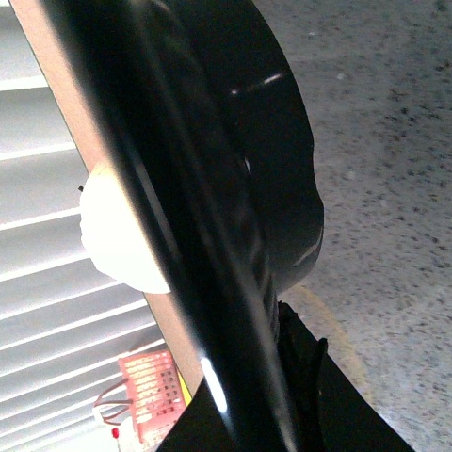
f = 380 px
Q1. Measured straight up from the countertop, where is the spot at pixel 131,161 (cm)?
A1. around 9.9 cm

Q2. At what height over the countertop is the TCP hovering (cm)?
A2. around 7.3 cm

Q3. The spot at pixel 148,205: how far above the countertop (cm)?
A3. around 9.8 cm

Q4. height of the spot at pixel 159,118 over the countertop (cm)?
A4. around 9.5 cm

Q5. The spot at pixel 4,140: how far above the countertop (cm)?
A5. around 22.6 cm

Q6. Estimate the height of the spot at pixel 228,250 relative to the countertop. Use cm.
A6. around 8.8 cm

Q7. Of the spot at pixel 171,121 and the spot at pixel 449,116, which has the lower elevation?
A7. the spot at pixel 449,116

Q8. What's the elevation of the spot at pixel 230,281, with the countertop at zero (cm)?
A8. around 8.9 cm

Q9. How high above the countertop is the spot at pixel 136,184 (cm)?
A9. around 9.9 cm

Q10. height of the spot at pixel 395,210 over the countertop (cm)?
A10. around 0.0 cm

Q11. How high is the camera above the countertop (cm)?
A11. around 10.4 cm

